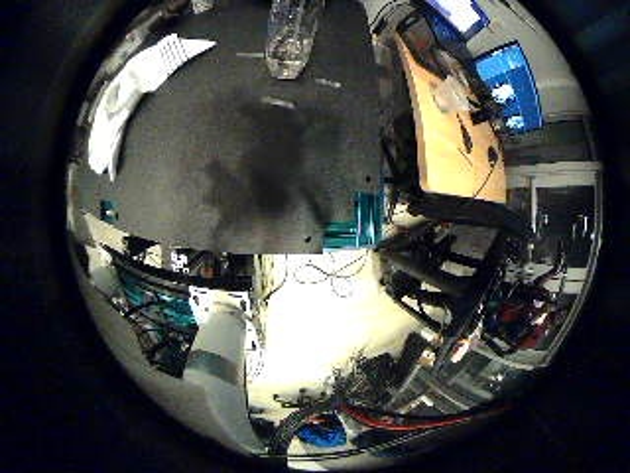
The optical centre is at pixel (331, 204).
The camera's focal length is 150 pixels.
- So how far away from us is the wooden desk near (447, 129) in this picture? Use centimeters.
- 35.7 cm.
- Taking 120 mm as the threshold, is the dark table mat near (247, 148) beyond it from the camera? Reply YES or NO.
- YES.
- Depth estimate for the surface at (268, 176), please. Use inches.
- 7.2 in.
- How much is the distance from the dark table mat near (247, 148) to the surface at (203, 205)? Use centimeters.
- 9.5 cm.
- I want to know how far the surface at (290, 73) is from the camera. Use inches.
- 6.7 in.
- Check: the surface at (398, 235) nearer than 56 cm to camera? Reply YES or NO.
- NO.
